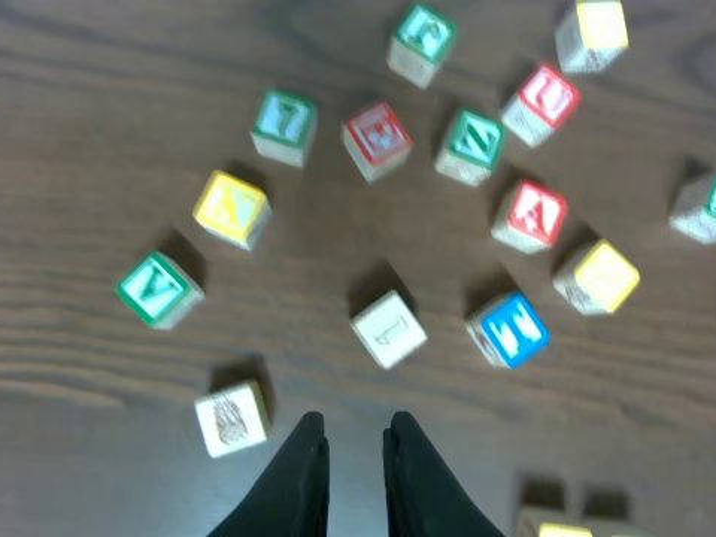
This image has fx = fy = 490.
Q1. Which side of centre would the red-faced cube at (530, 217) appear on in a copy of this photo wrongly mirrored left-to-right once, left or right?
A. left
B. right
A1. A

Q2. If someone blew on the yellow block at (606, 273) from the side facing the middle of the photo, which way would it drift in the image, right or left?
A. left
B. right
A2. B

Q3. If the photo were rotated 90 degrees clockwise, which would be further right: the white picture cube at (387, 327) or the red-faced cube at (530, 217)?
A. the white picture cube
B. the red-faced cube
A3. B

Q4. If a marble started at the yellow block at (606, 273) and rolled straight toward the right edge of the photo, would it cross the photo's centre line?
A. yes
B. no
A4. B

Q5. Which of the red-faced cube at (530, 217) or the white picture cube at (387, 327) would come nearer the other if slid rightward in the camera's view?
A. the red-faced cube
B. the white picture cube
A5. B

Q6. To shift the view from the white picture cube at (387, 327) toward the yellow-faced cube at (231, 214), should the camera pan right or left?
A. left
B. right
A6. A

